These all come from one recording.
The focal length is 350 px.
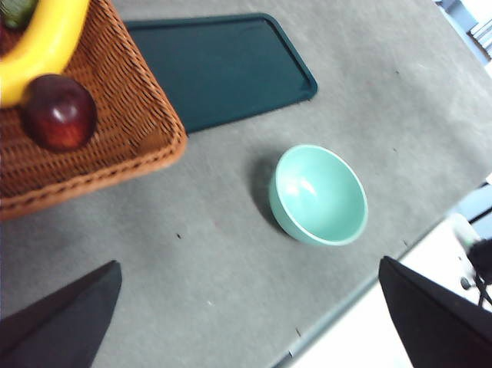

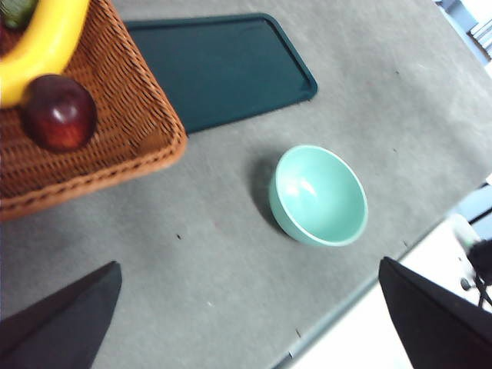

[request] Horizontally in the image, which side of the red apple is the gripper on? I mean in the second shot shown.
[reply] Right.
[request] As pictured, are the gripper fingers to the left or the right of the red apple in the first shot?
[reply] Right.
